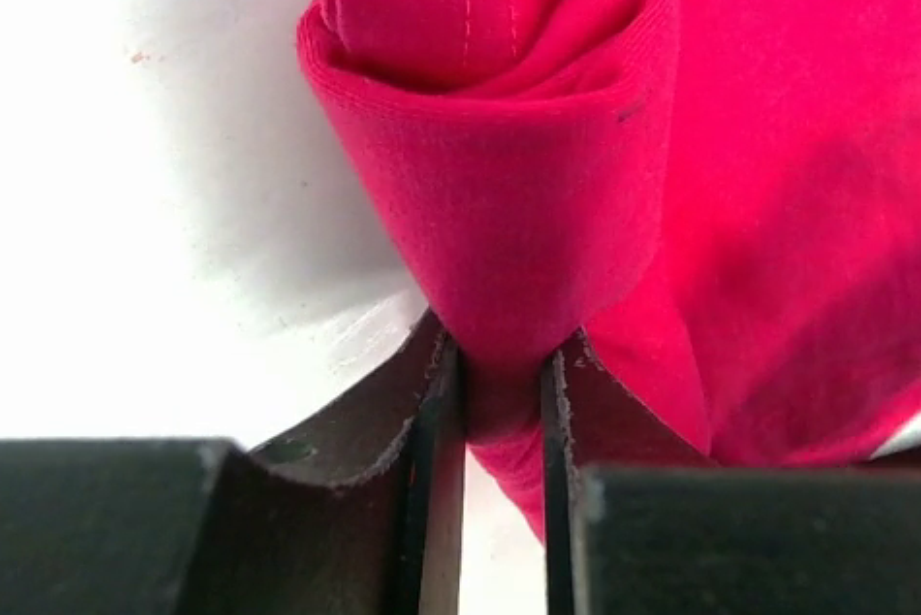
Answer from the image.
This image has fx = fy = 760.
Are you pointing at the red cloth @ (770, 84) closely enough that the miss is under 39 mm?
No

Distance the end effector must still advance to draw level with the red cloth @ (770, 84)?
Around 4.8 cm

